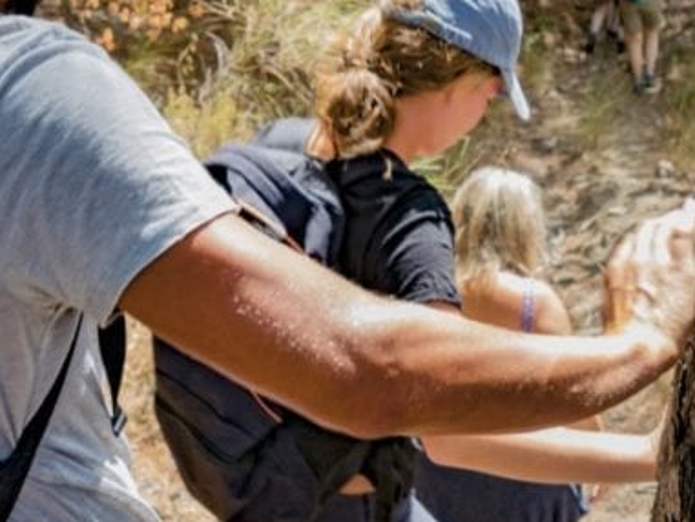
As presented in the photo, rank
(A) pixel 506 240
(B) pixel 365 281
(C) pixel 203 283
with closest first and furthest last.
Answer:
(C) pixel 203 283 → (B) pixel 365 281 → (A) pixel 506 240

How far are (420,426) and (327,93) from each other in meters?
0.97

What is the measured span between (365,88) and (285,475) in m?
0.60

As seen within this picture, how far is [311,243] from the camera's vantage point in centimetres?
186

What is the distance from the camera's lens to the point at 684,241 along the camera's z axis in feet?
4.24

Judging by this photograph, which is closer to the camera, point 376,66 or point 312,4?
point 376,66

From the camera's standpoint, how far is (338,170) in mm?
1977

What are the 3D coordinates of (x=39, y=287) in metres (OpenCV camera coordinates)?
(-0.26, 0.02, 1.13)

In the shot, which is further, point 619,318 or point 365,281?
point 365,281

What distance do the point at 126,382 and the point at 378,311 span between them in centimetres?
354

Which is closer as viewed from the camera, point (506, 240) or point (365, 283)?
point (365, 283)

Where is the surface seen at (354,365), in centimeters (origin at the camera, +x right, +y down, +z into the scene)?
(1, 9, 111)

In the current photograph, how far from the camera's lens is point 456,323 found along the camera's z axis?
1.19 meters

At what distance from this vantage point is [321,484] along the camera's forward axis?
1.96 m

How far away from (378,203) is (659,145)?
6.25 m

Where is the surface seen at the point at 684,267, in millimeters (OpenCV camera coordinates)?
(339, 6, 1272)

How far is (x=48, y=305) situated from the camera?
1.18m

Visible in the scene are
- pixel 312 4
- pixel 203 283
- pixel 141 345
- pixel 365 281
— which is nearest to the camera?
pixel 203 283

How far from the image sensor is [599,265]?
677 cm

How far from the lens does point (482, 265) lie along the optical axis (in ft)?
9.04

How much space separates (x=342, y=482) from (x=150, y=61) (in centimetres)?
578

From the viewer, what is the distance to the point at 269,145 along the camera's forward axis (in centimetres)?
206

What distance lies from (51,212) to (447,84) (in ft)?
3.54
